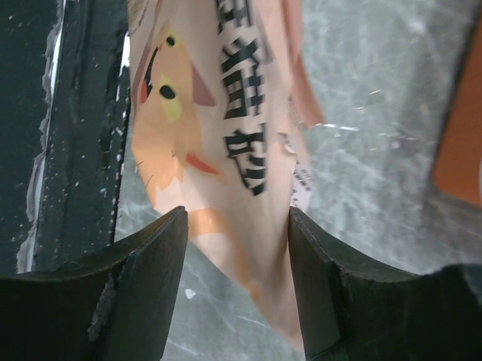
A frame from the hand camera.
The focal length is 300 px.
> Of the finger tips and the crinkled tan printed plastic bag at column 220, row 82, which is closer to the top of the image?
the crinkled tan printed plastic bag at column 220, row 82
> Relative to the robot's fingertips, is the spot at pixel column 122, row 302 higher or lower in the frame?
lower
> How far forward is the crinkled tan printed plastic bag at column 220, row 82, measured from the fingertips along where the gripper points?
0.031 meters
